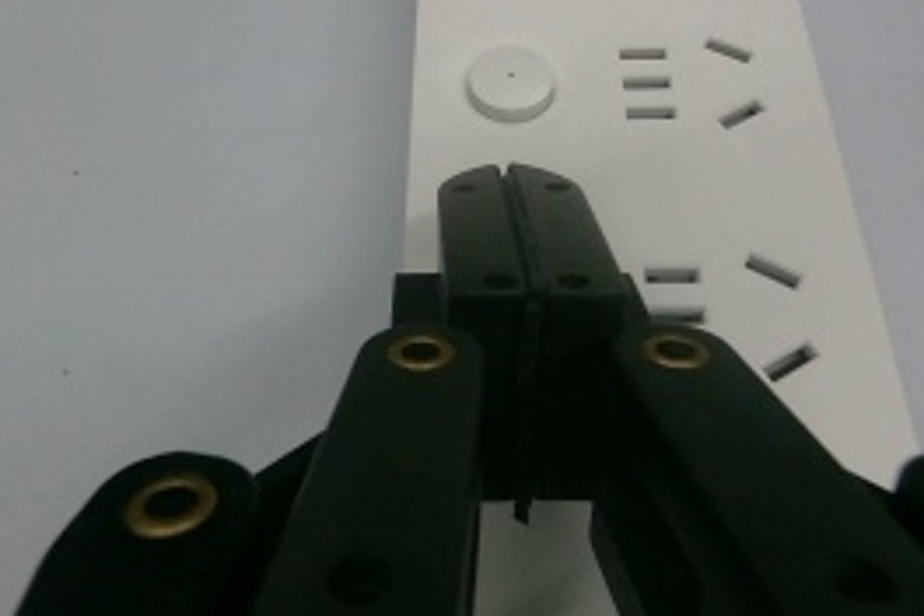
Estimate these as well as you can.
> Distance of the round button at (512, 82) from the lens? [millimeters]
The camera is 131 mm from the round button at (512, 82).
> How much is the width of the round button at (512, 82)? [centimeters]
Somewhere near 1.6 cm.
